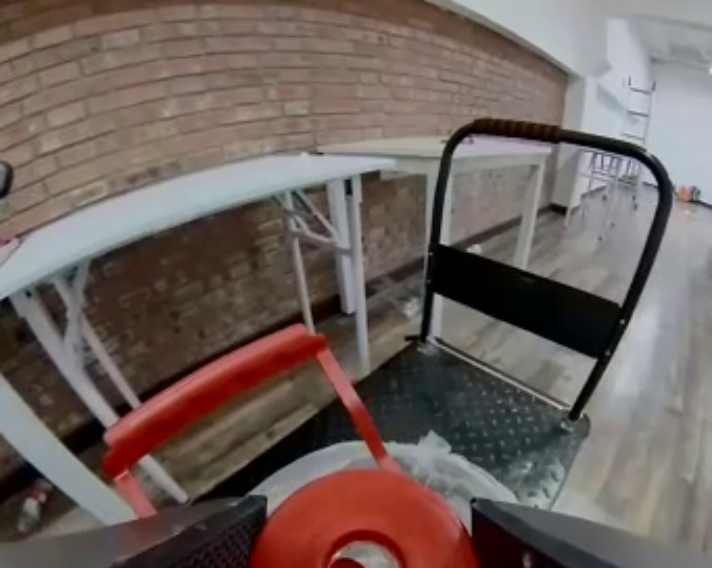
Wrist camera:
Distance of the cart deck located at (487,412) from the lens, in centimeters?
Approx. 73.5 cm

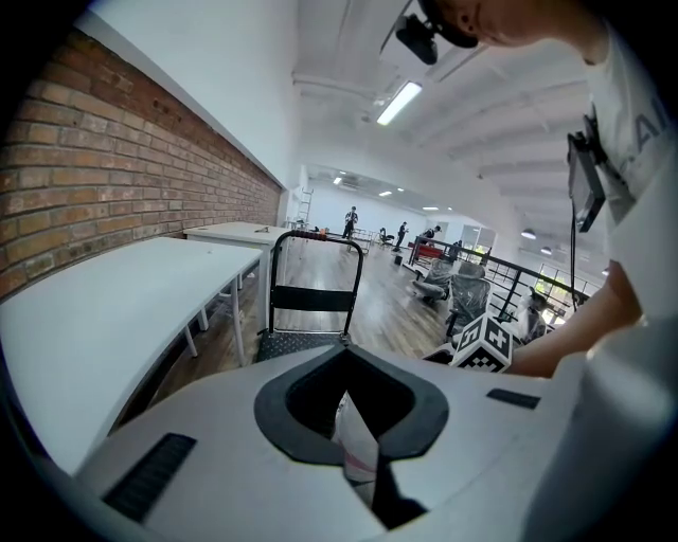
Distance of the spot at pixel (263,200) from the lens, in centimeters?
Approx. 220.7 cm

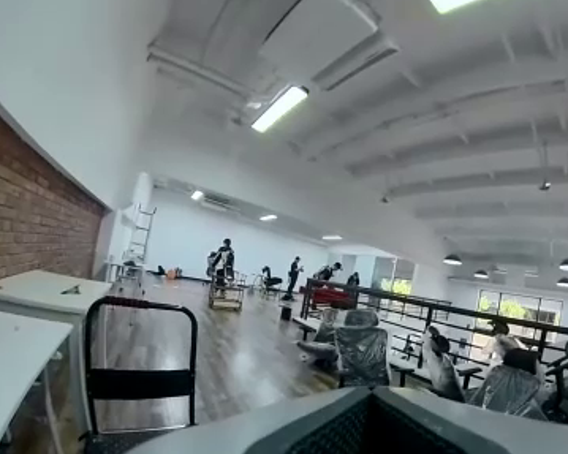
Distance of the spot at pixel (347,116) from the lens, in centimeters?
Approx. 344.7 cm

